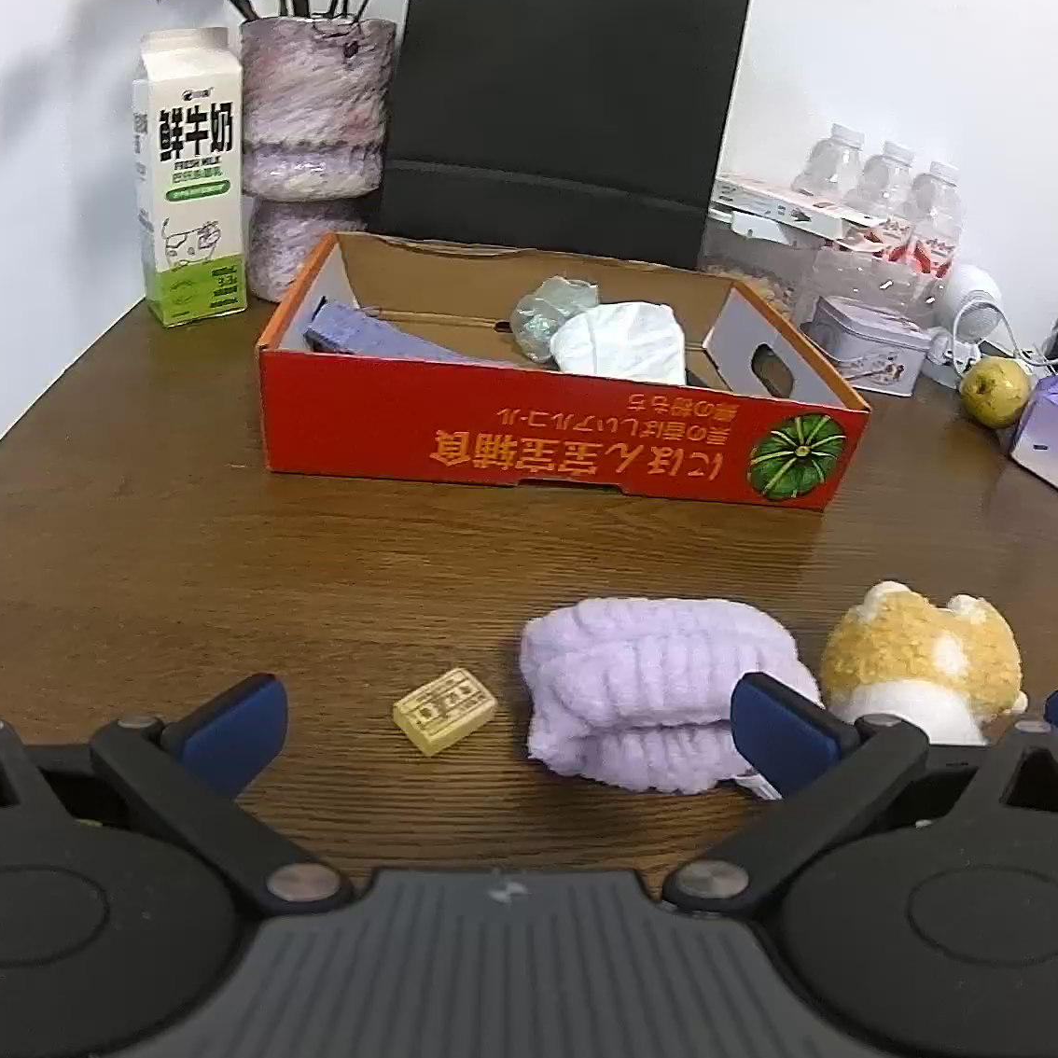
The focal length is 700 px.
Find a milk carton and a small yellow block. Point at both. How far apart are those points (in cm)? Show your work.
Milk carton: pixel (188, 89), depth ≈ 38.8 cm
Small yellow block: pixel (448, 708), depth ≈ 23.3 cm
Gap in the image plane ≈ 41.8 cm
Depth gap = 38.8 - 23.3 = 15.5 cm
Straight-line distance = sqrt(gap in the image plane^2 + depth gap^2) = sqrt(41.8^2 + 15.5^2) = 44.6 cm
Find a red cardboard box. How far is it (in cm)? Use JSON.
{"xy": [770, 430], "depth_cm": 35.0}
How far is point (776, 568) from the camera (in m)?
0.339
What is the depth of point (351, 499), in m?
0.342
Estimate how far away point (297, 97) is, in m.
0.426
